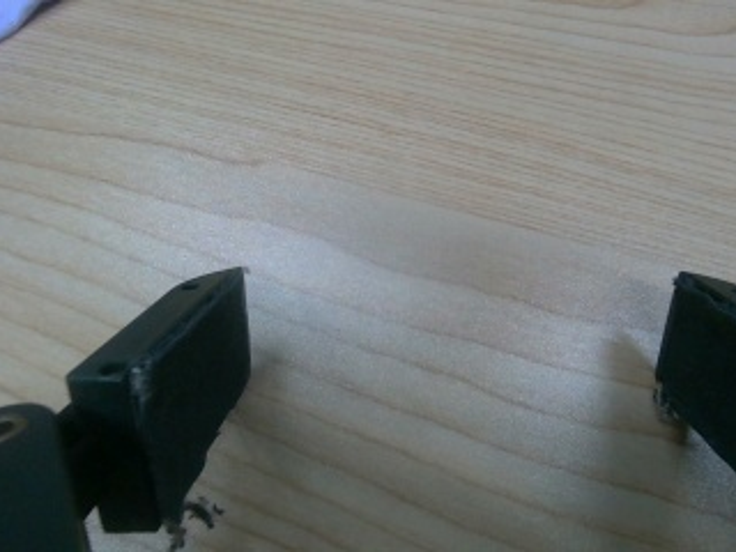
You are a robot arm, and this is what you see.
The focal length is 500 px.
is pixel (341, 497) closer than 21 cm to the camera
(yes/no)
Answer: yes
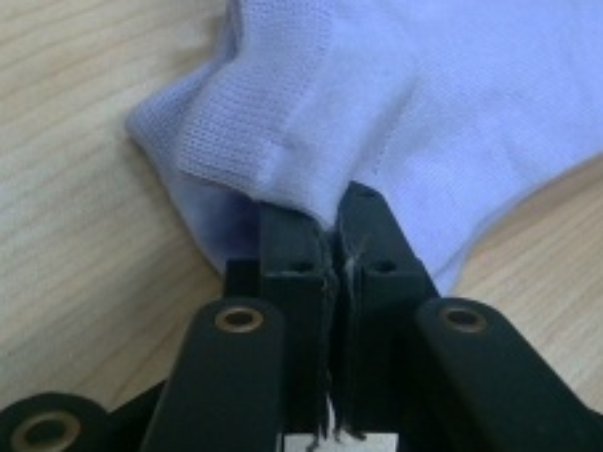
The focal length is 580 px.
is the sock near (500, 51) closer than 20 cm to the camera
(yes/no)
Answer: yes
